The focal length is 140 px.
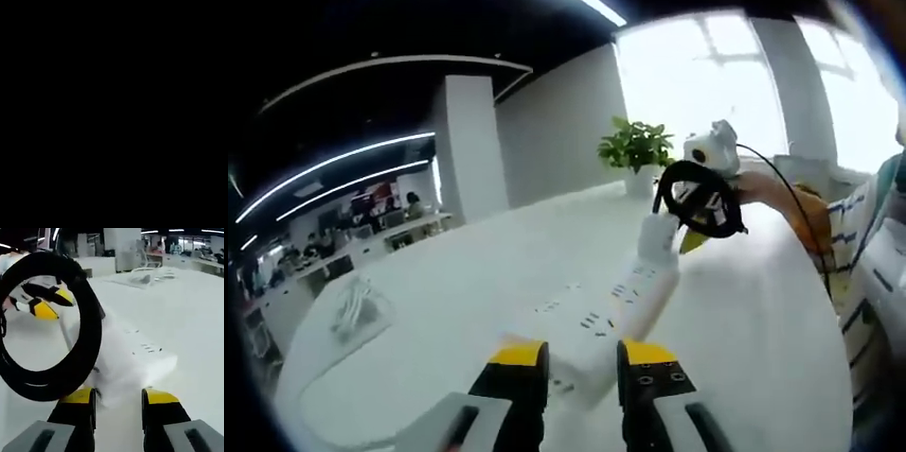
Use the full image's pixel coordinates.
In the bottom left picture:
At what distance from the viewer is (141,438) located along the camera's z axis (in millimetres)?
98

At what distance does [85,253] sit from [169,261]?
10.477 ft

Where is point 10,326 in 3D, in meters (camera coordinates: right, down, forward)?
(-0.260, -0.029, 0.296)

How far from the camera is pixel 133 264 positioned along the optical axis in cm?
373.5

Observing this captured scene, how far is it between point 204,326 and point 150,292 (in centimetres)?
21.5

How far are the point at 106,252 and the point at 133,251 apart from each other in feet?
3.37

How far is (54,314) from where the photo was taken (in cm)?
24.8

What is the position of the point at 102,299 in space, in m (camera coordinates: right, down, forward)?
(-0.025, -0.107, 0.370)

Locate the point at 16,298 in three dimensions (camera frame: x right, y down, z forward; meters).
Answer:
(-0.203, -0.082, 0.243)

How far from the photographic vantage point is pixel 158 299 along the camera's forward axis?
34.7cm

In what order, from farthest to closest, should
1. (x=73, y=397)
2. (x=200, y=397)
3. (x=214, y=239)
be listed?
(x=214, y=239) > (x=200, y=397) > (x=73, y=397)

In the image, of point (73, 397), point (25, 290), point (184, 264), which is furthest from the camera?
point (184, 264)

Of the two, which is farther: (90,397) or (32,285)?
(32,285)

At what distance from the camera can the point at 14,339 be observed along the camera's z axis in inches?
9.52

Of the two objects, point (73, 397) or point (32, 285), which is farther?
point (32, 285)

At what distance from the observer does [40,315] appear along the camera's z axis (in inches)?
9.64

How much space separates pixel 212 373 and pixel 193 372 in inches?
1.04

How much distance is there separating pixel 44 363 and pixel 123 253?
4433 mm

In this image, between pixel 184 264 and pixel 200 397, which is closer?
pixel 200 397

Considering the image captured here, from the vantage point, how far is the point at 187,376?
0.475ft

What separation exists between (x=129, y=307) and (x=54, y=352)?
0.19 meters

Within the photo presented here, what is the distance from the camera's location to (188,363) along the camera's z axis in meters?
0.16

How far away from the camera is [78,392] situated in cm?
10.0
